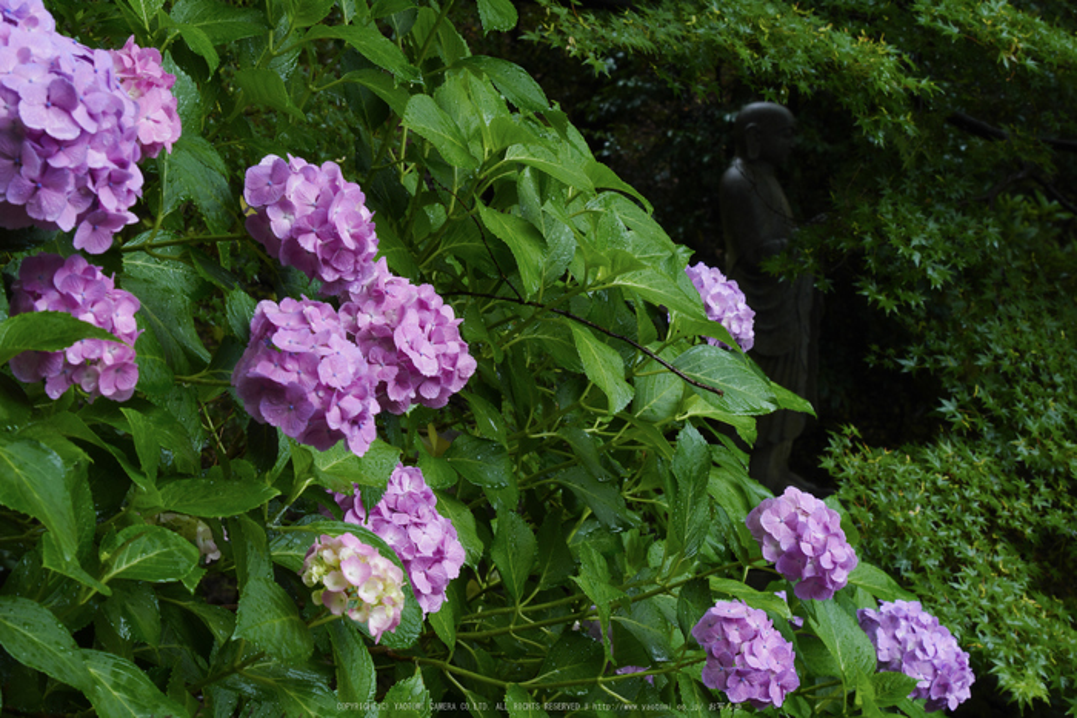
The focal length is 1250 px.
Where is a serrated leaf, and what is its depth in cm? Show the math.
Location: (368, 48)
Edges: (316, 25), (420, 74)
Size in the image = √((420 − 316)² + (74 − 25)²) = 115 px
Actual size ≈ 12.0 cm
Depth = focal length × actual size / size in the image = 1250 × 12.0 / 115 = 130.4 cm
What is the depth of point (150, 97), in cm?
106.1
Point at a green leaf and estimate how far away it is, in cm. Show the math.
Location: (214, 497)
Edges: (162, 497), (279, 492)
Size in the image = √((279 − 162)² + (497 − 492)²) = 117 px
Actual size ≈ 10.0 cm
Depth = focal length × actual size / size in the image = 1250 × 10.0 / 117 = 106.8 cm
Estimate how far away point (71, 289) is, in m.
1.011
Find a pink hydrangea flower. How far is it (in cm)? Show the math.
Location: (83, 306)
Edges: (43, 254), (114, 400)
Size in the image = √((114 − 43)² + (400 − 254)²) = 162 px
Actual size ≈ 13.2 cm
Depth = focal length × actual size / size in the image = 1250 × 13.2 / 162 = 101.9 cm
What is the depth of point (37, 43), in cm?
94.0
